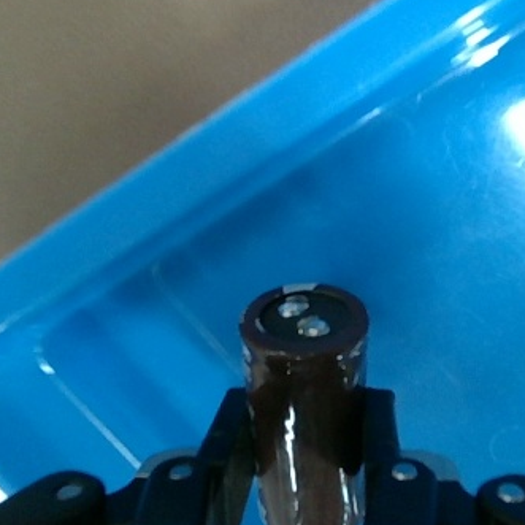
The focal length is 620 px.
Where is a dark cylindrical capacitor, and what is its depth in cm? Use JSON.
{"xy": [303, 330], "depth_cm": 14.1}
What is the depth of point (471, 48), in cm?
15.0
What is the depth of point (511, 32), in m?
0.15
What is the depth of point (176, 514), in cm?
10.0
